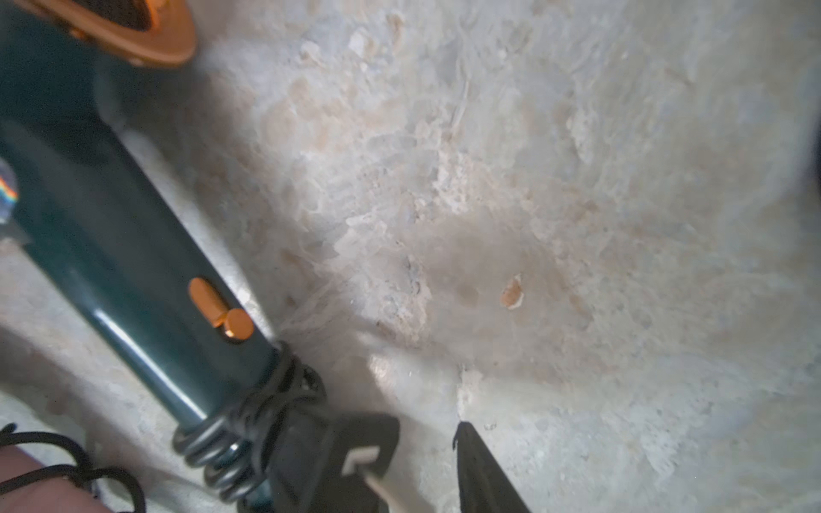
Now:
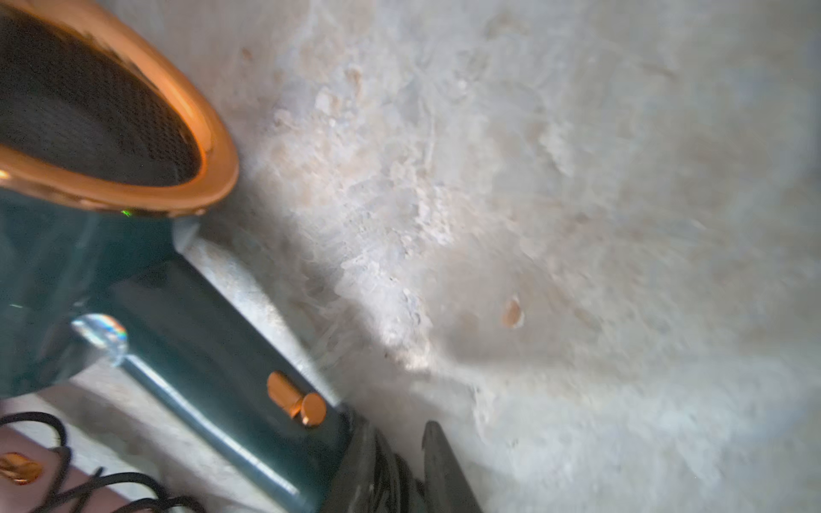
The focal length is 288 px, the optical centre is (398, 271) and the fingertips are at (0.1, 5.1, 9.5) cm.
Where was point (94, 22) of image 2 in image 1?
out of view
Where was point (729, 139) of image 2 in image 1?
[728, 153]
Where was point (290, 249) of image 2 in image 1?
[293, 195]
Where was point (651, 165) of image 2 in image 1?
[660, 166]
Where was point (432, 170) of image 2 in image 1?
[458, 135]
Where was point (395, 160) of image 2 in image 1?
[422, 119]
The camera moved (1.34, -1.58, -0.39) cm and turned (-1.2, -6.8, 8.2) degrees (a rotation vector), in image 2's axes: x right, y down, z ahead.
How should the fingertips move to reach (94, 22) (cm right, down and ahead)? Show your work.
Same point in image 1: out of view, so can't triangulate
Depth by eye ≈ 8.8 cm
Right of the camera ≈ -9.3 cm
Down from the camera ≈ -7.2 cm
Offset = (right, down, depth) − fingertips = (-9.3, -7.2, 8.8) − (0.1, 5.1, 9.5) = (-9.4, -12.3, -0.7) cm
Between the fingers? no
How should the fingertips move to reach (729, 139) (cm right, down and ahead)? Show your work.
Same point in image 1: (728, 153)
Lens distortion: small
With the camera's turn undone = (728, 153) rotated by (1.2, 6.8, -8.2) degrees = (799, 69)
Disparity in x = 799 − 729 = 70 px
Pixels from centre = 799 − 398 = 401 px
Depth = (focal length × move right − pixels from centre × move ahead) / disparity = (288 × 1.34 − 401 × (-0.39)) / 70 = (385.92 − (-156.39)) / 70 = 542.31 / 70 = 7.7 cm
Right of the camera ≈ 8.9 cm
Down from the camera ≈ -3.3 cm
Offset = (right, down, depth) − fingertips = (8.9, -3.3, 7.7) − (0.1, 5.1, 9.5) = (8.8, -8.4, -1.8) cm
Between the fingers? no
